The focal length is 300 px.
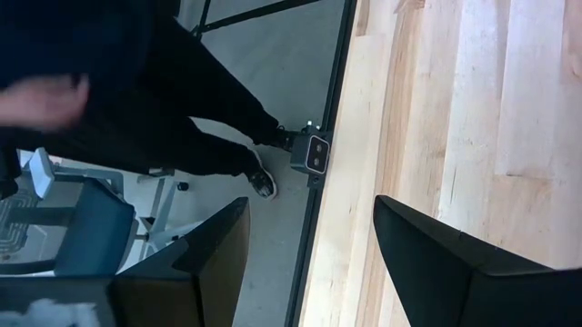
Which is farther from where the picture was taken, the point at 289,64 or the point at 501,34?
the point at 289,64

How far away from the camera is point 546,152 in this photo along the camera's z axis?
26.8cm

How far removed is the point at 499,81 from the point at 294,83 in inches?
43.60

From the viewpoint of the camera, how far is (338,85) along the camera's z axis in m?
0.413

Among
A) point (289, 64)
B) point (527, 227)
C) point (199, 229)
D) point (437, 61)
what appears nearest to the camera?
point (199, 229)

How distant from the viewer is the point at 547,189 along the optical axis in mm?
262

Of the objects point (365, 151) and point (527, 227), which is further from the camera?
point (365, 151)

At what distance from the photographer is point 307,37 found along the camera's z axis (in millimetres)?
1381

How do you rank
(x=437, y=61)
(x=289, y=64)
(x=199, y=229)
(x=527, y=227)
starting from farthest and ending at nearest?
(x=289, y=64)
(x=437, y=61)
(x=527, y=227)
(x=199, y=229)

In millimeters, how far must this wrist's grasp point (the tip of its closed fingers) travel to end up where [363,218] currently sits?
257

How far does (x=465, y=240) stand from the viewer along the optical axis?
0.230 feet

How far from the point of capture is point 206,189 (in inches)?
59.89

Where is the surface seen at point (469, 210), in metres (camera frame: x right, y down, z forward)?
(0.179, 0.049, 0.291)

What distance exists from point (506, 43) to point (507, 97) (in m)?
0.062

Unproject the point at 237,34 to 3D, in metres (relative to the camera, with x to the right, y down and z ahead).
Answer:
(-0.301, -0.743, 1.713)

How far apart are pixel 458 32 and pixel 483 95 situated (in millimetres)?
85

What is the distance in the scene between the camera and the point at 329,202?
0.379 meters

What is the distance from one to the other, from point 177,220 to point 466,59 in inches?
61.31

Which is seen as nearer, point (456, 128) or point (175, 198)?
point (456, 128)

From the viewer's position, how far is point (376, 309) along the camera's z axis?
0.317m

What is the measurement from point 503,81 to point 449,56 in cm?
6.3

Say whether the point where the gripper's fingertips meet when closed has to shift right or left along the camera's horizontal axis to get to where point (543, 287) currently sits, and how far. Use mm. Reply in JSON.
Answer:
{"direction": "right", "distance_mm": 27}

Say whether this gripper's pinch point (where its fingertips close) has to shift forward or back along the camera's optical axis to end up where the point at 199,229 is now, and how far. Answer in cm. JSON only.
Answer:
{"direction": "back", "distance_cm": 3.1}

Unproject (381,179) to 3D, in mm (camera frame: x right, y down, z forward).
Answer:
(109, 21, 348)

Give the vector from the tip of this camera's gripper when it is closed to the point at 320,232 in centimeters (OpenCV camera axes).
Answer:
(2.9, 7.3, 26.7)

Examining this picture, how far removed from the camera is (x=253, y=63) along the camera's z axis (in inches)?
61.57

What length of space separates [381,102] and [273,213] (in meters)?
0.932
